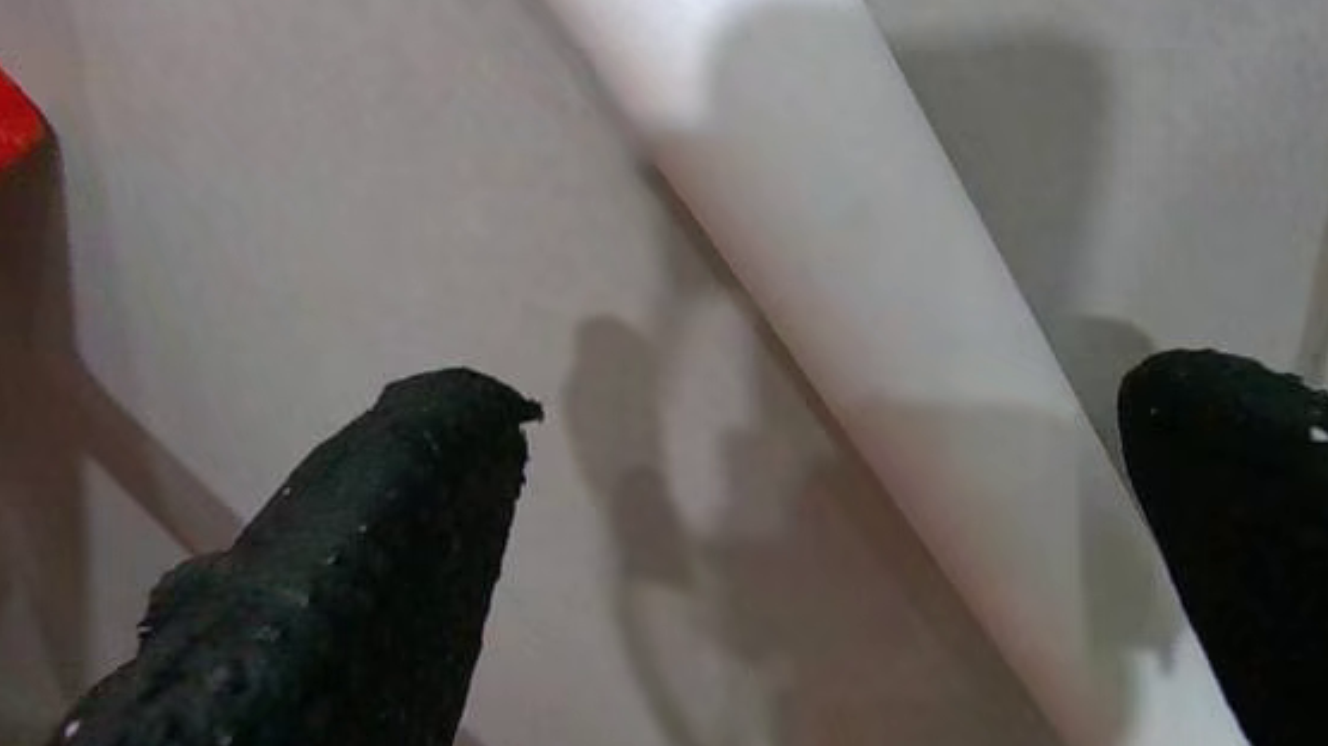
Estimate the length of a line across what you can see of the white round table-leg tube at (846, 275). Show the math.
Actual size ~ 3.0 cm
Opposite edges: (772, 326), (966, 194)
Apparent size = sqrt((966 - 772)**2 + (326 - 194)**2) = 235 px
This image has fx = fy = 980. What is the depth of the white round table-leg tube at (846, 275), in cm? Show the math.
Distance from the camera = focal length * actual size / apparent size = 980 * 3.0 / 235 = 12.5 cm
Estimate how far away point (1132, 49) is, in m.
0.117
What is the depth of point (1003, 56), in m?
0.123
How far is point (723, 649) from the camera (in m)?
0.220
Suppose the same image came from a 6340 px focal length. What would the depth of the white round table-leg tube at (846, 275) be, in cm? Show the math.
Distance from the camera = focal length * actual size / apparent size = 6340 * 3.0 / 235 = 80.9 cm
